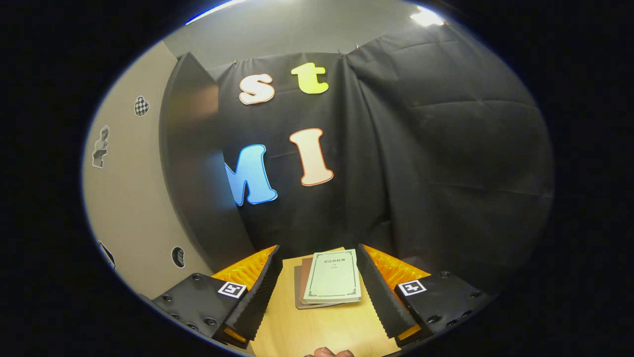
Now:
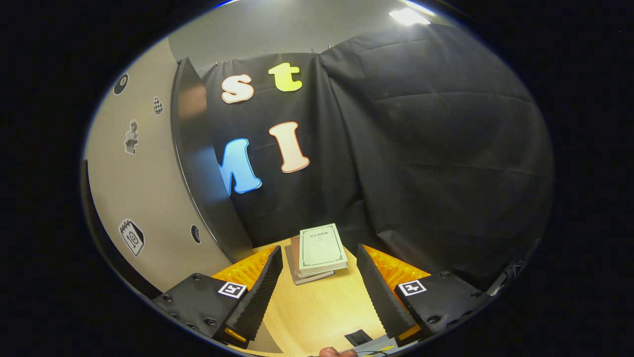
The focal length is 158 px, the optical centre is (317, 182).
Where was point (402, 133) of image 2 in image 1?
[442, 147]
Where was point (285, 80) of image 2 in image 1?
[309, 81]
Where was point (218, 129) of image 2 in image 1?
[233, 133]
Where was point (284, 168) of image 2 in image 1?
[304, 181]
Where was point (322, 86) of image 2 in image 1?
[351, 89]
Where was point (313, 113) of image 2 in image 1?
[341, 119]
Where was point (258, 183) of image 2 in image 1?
[274, 195]
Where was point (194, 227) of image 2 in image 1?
[177, 249]
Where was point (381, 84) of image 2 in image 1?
[416, 88]
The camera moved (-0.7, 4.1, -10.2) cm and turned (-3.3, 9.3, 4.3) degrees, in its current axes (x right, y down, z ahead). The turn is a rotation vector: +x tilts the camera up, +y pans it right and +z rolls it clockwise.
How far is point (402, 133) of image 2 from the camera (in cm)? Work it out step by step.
In image 1: (442, 147)
Lens distortion: too large to triangulate
Depth by eye: about 60.4 cm
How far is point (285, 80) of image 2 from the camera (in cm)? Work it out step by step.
In image 1: (309, 81)
Lens distortion: too large to triangulate
Depth by eye: about 78.1 cm
